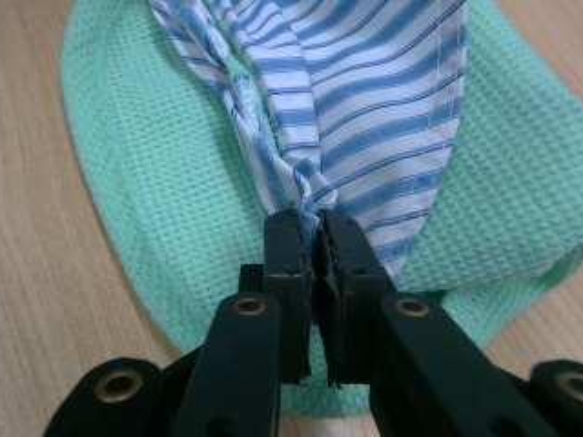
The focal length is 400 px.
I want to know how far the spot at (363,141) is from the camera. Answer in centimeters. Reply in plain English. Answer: The spot at (363,141) has a depth from the camera of 9.9 cm.
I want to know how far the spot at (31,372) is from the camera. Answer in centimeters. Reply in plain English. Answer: The spot at (31,372) has a depth from the camera of 9.0 cm.
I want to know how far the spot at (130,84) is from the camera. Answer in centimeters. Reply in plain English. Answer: The spot at (130,84) has a depth from the camera of 12.7 cm.
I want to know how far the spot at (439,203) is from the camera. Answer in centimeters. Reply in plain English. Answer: The spot at (439,203) has a depth from the camera of 9.5 cm.
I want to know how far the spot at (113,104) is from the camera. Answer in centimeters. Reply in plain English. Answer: The spot at (113,104) has a depth from the camera of 12.3 cm.
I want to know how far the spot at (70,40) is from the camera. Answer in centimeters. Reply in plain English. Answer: The spot at (70,40) has a depth from the camera of 12.6 cm.
